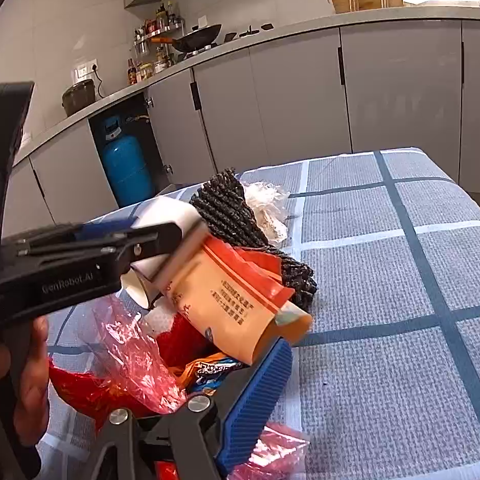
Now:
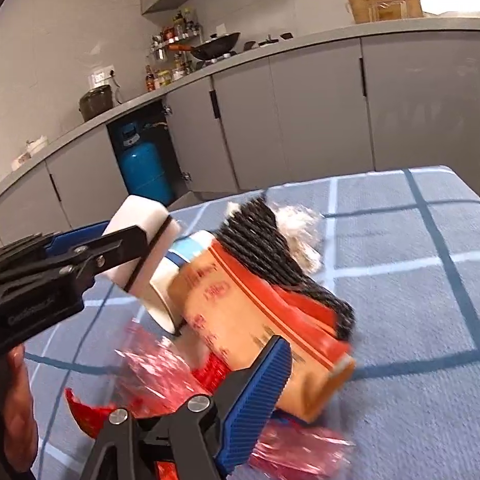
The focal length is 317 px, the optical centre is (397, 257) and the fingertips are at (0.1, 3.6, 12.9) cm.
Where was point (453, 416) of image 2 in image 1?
[410, 379]
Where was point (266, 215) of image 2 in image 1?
[235, 186]
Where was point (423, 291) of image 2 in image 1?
[385, 261]
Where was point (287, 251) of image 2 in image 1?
[253, 220]
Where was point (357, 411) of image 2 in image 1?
[315, 373]
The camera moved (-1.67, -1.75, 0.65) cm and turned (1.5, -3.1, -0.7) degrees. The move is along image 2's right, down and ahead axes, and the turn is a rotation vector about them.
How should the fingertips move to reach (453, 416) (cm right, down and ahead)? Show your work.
Match in image 1: (410, 379)
Lens distortion: too large to triangulate
Estimated depth ≈ 16.5 cm
Right of the camera ≈ 3.2 cm
Down from the camera ≈ 9.2 cm
Offset = (right, down, depth) - fingertips = (3.2, 9.2, 16.5) - (0.1, 3.6, 12.9) = (3.1, 5.6, 3.6) cm
Would closing now pinch that exact spot? no
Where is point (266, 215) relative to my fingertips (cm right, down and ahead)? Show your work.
Match in image 1: (235, 186)
Lens distortion: too large to triangulate
Estimated depth ≈ 20.3 cm
Right of the camera ≈ -9.0 cm
Down from the camera ≈ -2.9 cm
Offset = (right, down, depth) - fingertips = (-9.0, -2.9, 20.3) - (0.1, 3.6, 12.9) = (-9.1, -6.5, 7.4) cm
Would closing now pinch that exact spot? no
